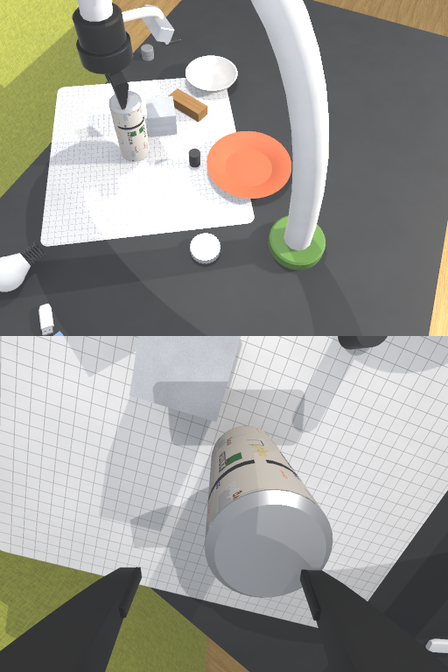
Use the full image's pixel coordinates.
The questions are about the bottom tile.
Could you tell me how far apart the can at column 261, row 518 and the plug at column 437, row 645 really are?
Options: 21.6 inches | 13.8 inches | 8.8 inches
13.8 inches
Tell me: the spot at pixel column 21, row 447 or the plug at column 437, row 645, which is nearer the camera?
Options: the spot at pixel column 21, row 447 | the plug at column 437, row 645
the spot at pixel column 21, row 447
Does the gap between the lens and the spot at pixel column 146, row 664 exceed 70 inches?
Options: Yes | No
No
The spot at pixel column 447, row 632 closer than 30 inches to the lens?
Options: Yes | No
Yes
the camera and the can at column 261, row 518 less than 2 inches apart?
Options: No | Yes
No
How far is the spot at pixel column 20, row 437 away from the block at column 184, row 372?
Options: 9.2 inches | 6.1 inches
6.1 inches
Which is nearer in depth, the spot at pixel column 178, row 535 or the block at column 184, row 372?
Options: the spot at pixel column 178, row 535 | the block at column 184, row 372
the block at column 184, row 372
